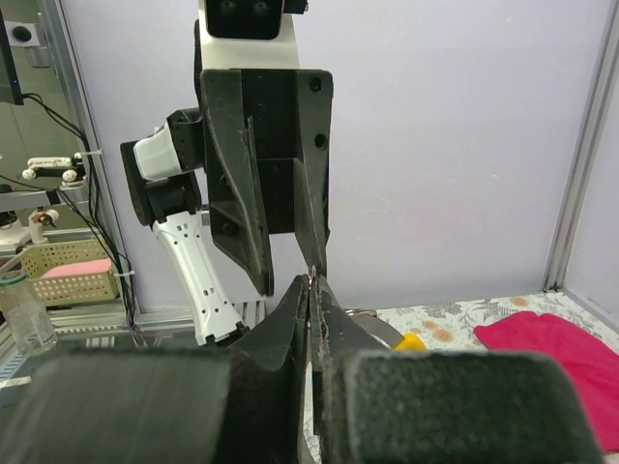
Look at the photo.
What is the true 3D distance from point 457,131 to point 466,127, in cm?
2.0
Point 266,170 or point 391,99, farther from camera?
point 391,99
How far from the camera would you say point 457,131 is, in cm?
78.7
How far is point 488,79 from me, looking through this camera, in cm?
75.1
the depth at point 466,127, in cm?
78.5
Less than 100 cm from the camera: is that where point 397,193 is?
yes
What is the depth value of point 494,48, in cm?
72.9
